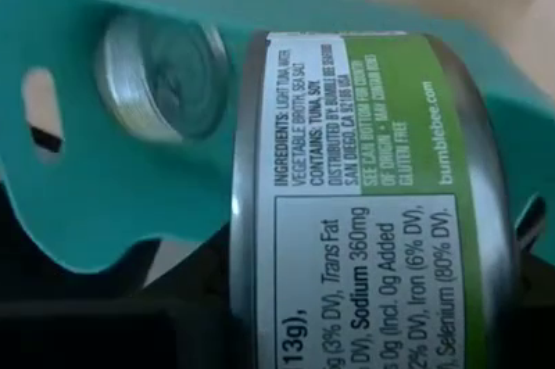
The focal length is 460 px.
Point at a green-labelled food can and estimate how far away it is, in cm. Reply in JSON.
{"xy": [365, 206], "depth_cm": 6.3}
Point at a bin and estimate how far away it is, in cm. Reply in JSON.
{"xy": [32, 212], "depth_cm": 25.3}
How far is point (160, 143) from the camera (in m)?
0.315
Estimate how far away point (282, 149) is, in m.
0.066
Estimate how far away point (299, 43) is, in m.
0.082
